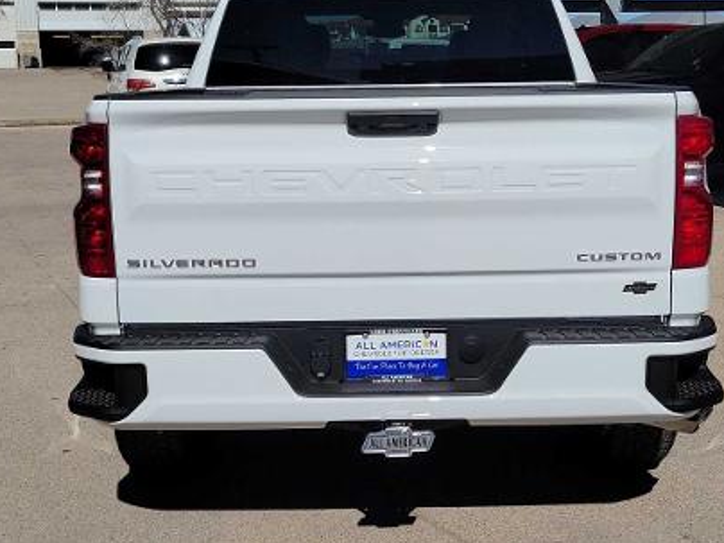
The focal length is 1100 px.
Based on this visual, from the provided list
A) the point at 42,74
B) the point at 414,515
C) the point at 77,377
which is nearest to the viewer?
the point at 414,515

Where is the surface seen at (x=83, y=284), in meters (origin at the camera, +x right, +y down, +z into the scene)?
(-0.87, 0.04, 3.49)

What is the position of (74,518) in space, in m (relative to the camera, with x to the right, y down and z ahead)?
(-1.06, 0.91, 4.16)

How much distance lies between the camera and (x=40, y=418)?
17.4 feet

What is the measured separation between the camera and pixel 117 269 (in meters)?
3.45

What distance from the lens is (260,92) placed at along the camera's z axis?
376 cm

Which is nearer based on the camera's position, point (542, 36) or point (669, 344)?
point (669, 344)

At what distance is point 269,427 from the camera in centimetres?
356

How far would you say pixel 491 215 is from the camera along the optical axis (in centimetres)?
339

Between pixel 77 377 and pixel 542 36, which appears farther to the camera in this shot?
pixel 77 377

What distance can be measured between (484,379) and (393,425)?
1.08 ft

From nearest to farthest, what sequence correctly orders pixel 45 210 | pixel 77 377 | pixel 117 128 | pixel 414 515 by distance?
pixel 117 128, pixel 414 515, pixel 77 377, pixel 45 210

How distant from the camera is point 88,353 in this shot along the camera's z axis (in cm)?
352

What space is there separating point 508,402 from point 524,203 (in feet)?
2.09

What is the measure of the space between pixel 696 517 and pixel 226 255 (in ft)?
6.52

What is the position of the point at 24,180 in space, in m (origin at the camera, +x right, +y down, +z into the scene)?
(-4.59, -1.25, 15.08)

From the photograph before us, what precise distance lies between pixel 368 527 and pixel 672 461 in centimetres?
138

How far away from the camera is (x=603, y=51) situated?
16.8 meters

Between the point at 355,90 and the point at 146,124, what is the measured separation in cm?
73

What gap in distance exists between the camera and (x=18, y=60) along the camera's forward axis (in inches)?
3002

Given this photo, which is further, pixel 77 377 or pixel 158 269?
pixel 77 377

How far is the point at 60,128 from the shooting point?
25460 mm

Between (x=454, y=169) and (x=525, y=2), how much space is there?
185 centimetres
